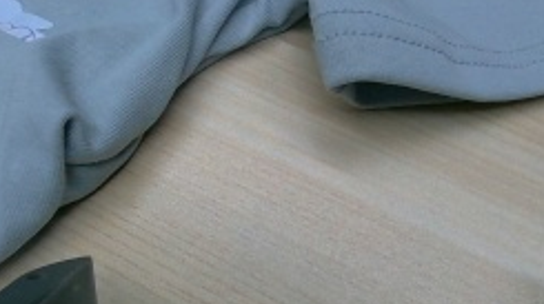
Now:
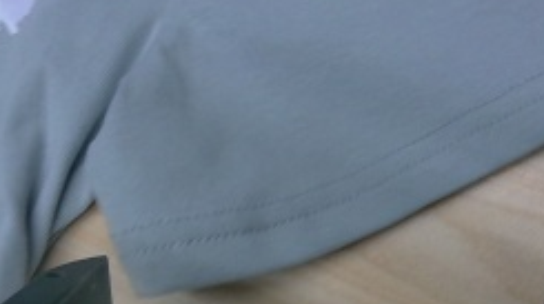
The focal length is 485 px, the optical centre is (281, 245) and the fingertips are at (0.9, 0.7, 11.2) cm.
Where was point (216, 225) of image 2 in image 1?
[419, 36]
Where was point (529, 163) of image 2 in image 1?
out of view
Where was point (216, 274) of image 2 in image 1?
[419, 75]
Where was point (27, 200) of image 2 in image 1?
[195, 8]
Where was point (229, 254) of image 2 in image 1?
[431, 63]
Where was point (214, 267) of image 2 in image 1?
[417, 68]
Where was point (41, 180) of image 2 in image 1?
[207, 3]
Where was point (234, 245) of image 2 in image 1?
[435, 58]
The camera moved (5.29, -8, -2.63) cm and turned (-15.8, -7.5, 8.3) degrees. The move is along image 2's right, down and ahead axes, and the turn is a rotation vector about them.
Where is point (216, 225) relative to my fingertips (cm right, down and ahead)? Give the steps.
Match in image 1: (419, 36)
Lens distortion: small
With the camera's turn undone = (419, 36) rotated by (15.8, 7.5, -8.3) degrees = (475, -195)
Parallax in y = -195 - 225 = -420 px
Pixels from centre = -195 - 245 = -440 px
Depth = (focal length * move down - pixels from centre * move ahead) / parallax = (485 * (-8) - (-440) * (-2.63)) / (-420) = (-3880 - 1157.2) / (-420) = -5037.2 / (-420) = 12.0 cm
Right of the camera = (x - centre x) * depth / focal length = (216 - 281) * 12.0 / 485 = -1.6 cm
Down from the camera = (y - centre y) * depth / focal length = (225 - 245) * 12.0 / 485 = -0.5 cm
From the fingertips = (right, down, depth) - fingertips = (-1.6, -0.5, 12.0) - (0.9, 0.7, 11.2) = (-2.5, -1.2, 0.8) cm
Between the fingers? maybe
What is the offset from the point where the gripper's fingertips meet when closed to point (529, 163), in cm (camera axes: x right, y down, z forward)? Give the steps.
Match in image 1: out of view, so can't triangulate
Depth ~ 12.8 cm
Right of the camera = (x - centre x) * depth / focal length = (529 - 281) * 12.8 / 485 = 6.5 cm
Down from the camera = (y - centre y) * depth / focal length = (163 - 245) * 12.8 / 485 = -2.2 cm
From the fingertips = (right, down, depth) - fingertips = (6.5, -2.2, 12.8) - (0.9, 0.7, 11.2) = (5.6, -2.9, 1.6) cm
Between the fingers? no
